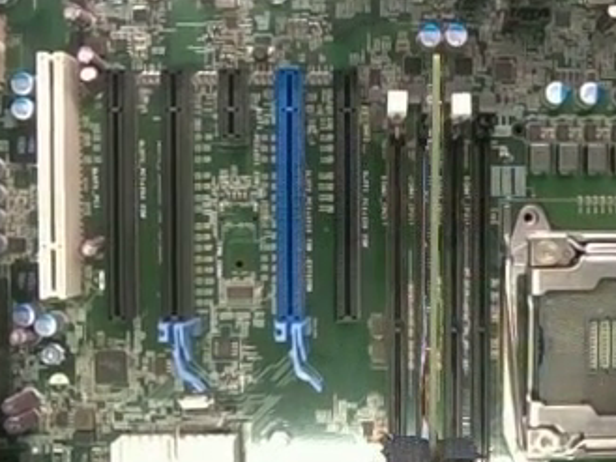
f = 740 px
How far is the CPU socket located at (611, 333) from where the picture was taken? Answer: roughly 26.1 centimeters
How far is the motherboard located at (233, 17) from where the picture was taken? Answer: roughly 27.5 centimeters
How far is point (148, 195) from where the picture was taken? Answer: roughly 28.0 centimeters
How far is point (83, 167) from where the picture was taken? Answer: roughly 28.1 centimeters
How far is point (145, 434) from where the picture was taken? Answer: roughly 27.8 centimeters
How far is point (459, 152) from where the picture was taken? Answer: roughly 26.6 centimeters
